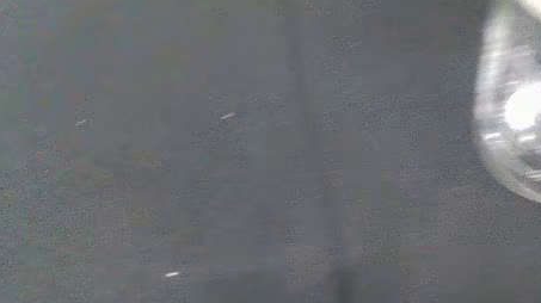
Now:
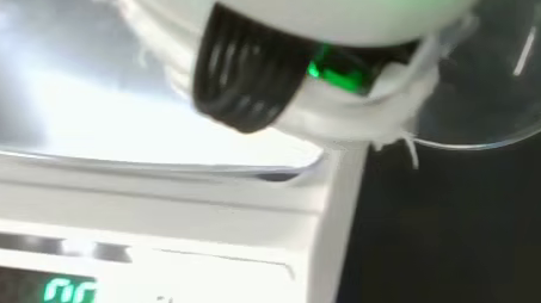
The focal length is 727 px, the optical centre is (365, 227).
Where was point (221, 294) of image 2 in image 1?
out of view
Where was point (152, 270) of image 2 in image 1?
out of view
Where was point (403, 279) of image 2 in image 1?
out of view
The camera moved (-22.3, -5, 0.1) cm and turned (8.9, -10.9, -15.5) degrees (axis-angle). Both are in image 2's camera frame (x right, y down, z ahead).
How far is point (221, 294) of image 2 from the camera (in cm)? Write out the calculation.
In image 1: out of view, so can't triangulate
Estimated depth ≈ 27.3 cm
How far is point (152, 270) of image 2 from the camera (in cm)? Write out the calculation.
In image 1: out of view, so can't triangulate
Estimated depth ≈ 27.8 cm
